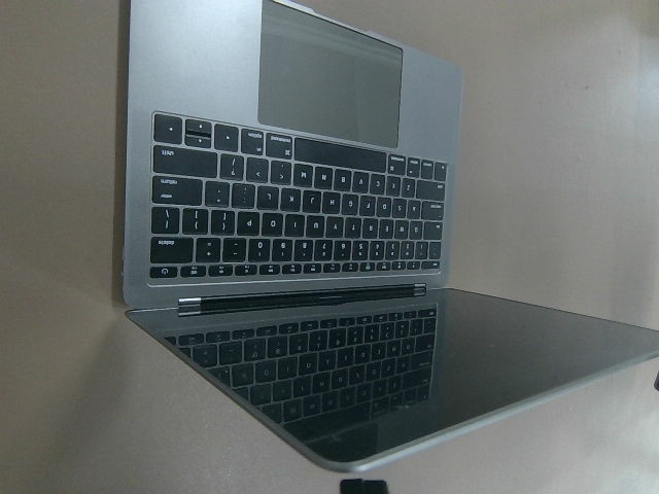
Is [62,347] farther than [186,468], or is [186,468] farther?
[186,468]

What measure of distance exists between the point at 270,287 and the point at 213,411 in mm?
95

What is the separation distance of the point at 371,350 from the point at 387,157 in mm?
216

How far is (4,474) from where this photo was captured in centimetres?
26.3

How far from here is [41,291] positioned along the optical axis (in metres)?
0.267

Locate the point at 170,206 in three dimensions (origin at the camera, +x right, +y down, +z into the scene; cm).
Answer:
(-10.0, -2.7, 29.9)

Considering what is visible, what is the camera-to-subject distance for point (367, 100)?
1.274ft

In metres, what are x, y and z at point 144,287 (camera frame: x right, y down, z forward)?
(-0.113, 0.023, 0.293)

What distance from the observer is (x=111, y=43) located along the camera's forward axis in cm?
27.7

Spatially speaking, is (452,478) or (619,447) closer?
(452,478)

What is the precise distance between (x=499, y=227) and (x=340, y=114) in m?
0.256

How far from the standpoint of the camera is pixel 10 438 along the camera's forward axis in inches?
10.38

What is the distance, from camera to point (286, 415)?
0.512 feet

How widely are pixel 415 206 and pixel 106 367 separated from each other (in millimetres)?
279

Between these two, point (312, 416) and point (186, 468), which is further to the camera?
point (186, 468)

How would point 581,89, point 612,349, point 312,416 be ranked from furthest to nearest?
point 581,89 → point 612,349 → point 312,416

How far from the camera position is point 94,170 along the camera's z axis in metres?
0.278

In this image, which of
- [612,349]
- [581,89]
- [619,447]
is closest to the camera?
[612,349]

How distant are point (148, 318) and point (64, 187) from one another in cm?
8.7

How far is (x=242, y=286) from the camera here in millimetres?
333

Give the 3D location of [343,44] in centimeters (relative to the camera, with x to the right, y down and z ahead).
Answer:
(1.0, -15.8, 37.0)

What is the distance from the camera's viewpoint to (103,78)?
27.6cm

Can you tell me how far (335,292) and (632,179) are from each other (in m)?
0.607
